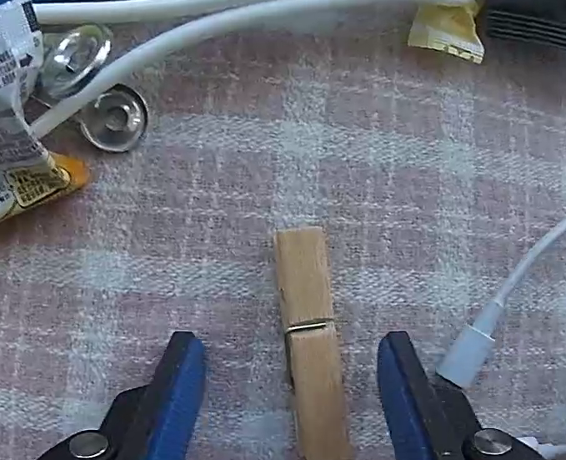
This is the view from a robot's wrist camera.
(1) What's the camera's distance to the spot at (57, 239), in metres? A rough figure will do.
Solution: About 0.13 m
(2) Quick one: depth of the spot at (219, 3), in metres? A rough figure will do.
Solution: About 0.12 m
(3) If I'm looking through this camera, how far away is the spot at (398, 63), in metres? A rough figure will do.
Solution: About 0.15 m
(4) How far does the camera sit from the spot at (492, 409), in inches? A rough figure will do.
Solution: About 5 in
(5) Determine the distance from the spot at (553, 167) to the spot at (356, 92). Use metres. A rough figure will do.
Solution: About 0.07 m
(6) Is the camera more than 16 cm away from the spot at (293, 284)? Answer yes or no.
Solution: No
